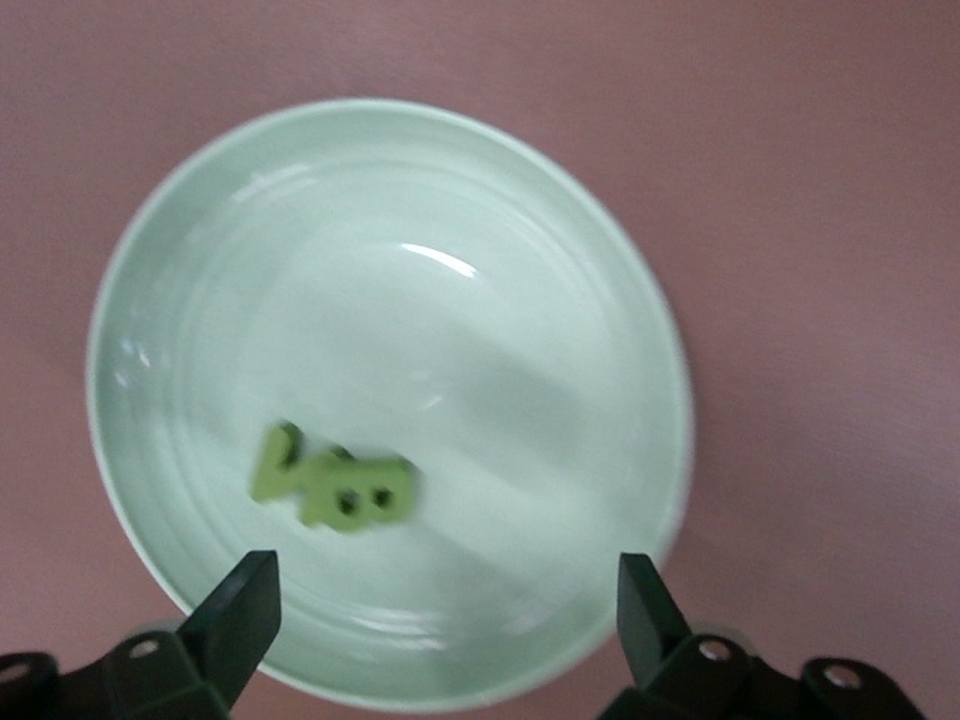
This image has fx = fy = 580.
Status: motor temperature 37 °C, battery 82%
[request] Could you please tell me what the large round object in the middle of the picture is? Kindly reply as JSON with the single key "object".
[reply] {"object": "plate"}
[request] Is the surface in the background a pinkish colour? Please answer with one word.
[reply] Yes
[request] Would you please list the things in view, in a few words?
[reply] Plate, green letter-like pieces, gripper fingers, pinkish surface
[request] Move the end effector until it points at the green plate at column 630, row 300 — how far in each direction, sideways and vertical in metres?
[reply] Right by 0.053 m, up by 0.081 m.
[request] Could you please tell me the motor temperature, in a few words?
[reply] 37 °C
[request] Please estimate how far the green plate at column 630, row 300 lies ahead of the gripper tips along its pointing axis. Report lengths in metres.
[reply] Approximately 0.014 m.
